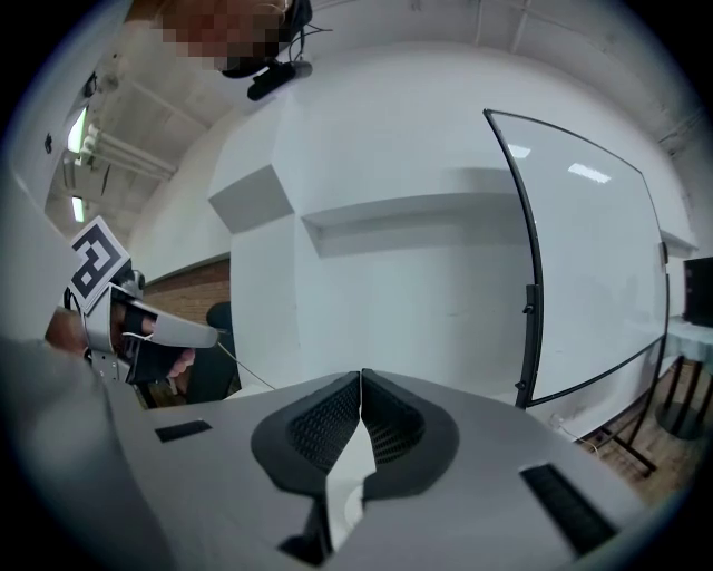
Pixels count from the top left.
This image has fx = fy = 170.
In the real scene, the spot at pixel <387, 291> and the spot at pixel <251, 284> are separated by 56.3 centimetres, point to point.
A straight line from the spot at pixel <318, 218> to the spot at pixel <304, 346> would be 50.5 centimetres long.
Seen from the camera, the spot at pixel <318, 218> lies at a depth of 63.7 centimetres.
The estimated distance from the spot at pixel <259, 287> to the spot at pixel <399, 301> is 56.7 centimetres.
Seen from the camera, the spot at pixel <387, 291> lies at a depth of 66.7 centimetres.
